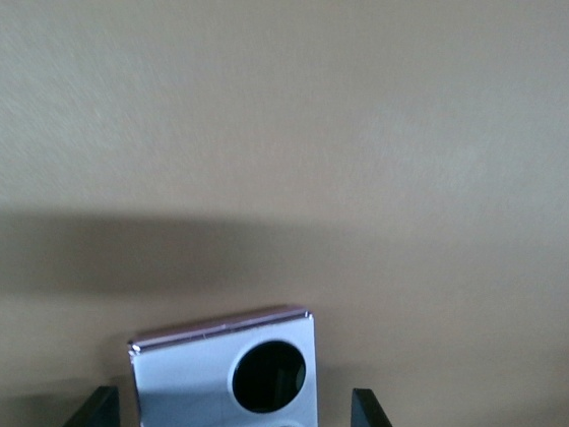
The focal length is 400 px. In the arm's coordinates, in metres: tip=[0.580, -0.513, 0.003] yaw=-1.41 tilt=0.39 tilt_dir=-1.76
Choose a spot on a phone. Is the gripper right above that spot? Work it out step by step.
Phone: pixel (188, 397)
Spot straight below the gripper: (236, 397)
Offset right in the image ≈ -0.021 m
Offset up in the image ≈ 0.009 m
Image right, in the arm's axes = (cos(yaw), sin(yaw)) = (cos(-1.41), sin(-1.41)) = (0.160, -0.987)
Image up, in the arm's axes = (-sin(yaw), cos(yaw)) = (0.987, 0.160)
Move = offset right × image right + offset up × image up = -0.021 × (0.160, -0.987) + 0.009 × (0.987, 0.160) = (0.006, 0.022) m
Target = tip + move = (0.580, -0.513) + (0.006, 0.022) = (0.586, -0.491) m
Length of the move = √(0.006² + 0.022²) = 0.023 m
Lined up (within 0.02 m)? 0.023 ≥ 0.02, so no
